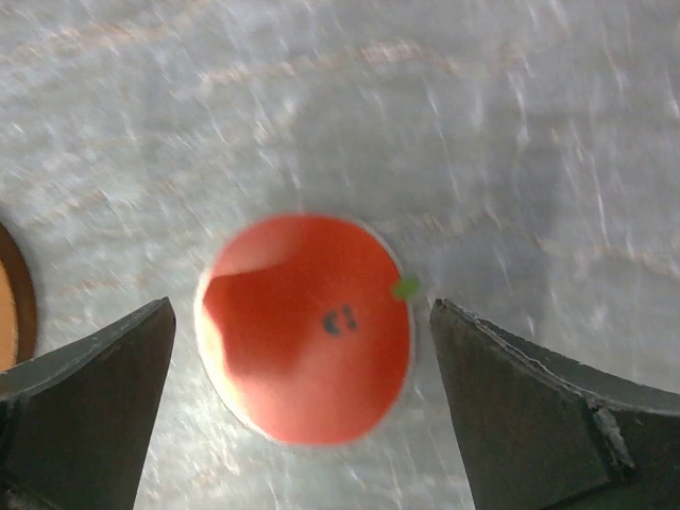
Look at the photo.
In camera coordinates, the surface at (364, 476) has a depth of 17 centimeters.
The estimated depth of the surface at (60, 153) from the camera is 17 centimeters.
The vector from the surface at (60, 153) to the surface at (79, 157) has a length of 1 centimeter.
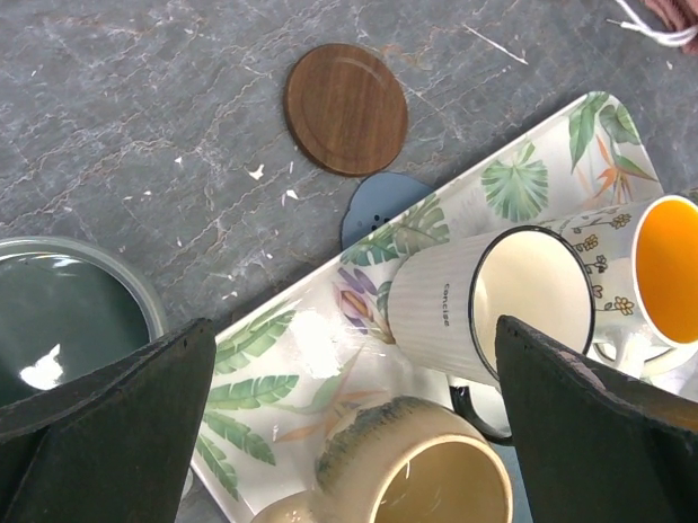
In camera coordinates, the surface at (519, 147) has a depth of 39 centimeters.
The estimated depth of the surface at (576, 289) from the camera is 27 centimeters.
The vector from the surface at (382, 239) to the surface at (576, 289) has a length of 12 centimeters.
